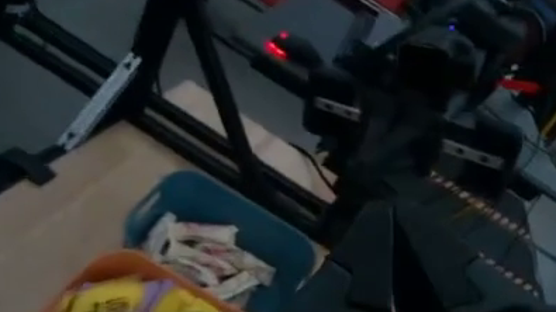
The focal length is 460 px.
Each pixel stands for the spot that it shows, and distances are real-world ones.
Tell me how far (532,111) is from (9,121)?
1.75 metres

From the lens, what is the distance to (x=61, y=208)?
0.56 meters

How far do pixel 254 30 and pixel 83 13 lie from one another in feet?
6.08

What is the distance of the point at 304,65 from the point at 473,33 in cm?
60.3

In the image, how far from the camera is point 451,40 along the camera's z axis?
34.0 centimetres

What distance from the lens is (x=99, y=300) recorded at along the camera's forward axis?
42.0cm

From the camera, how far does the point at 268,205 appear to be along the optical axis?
2.280ft

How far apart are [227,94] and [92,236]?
0.24 meters

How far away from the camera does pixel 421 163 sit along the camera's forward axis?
35.3 centimetres

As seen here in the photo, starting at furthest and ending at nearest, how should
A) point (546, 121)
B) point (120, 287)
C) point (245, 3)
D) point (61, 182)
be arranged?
point (245, 3) > point (546, 121) > point (61, 182) > point (120, 287)

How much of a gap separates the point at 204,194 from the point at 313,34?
0.65m

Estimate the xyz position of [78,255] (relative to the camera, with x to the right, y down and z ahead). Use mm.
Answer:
(-212, 106, 523)

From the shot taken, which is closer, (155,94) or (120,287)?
(120,287)

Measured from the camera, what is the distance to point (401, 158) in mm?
341

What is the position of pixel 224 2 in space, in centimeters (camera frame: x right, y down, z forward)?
(-31.6, -93.3, 279.1)

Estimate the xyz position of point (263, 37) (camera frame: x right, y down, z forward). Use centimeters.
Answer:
(-2.8, -25.4, 98.0)

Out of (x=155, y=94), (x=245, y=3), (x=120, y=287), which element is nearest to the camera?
(x=120, y=287)

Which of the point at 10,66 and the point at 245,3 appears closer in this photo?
the point at 10,66

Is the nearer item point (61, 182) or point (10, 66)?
point (61, 182)

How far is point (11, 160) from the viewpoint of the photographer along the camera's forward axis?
564mm

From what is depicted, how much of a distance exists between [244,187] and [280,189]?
61 mm

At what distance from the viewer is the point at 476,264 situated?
68 mm

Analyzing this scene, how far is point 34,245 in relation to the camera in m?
0.51
